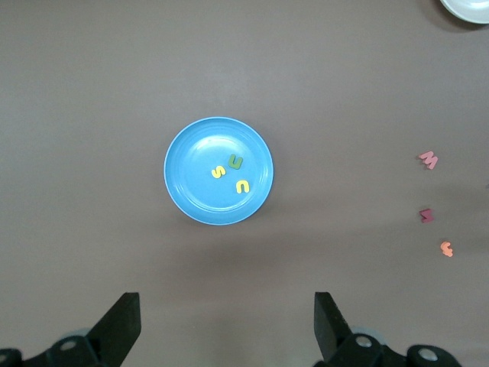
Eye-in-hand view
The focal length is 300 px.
| side offset from the fingertips to the blue plate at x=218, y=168 (inches; positive means right) | -1.7 |
| fingers-to-blue plate vertical offset, gripper frame (inches; use signs: + is down) | -2.4 |
| TCP to the blue plate along tool axis (inches) | 15.5 |
